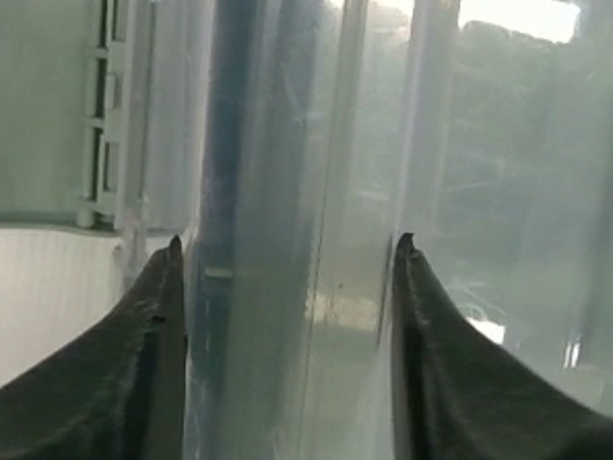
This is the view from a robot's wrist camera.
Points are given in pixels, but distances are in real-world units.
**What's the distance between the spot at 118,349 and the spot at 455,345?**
4.1 cm

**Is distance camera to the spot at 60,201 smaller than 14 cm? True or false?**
false

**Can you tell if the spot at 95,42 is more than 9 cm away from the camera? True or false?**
true

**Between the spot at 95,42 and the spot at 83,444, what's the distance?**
16.7 cm

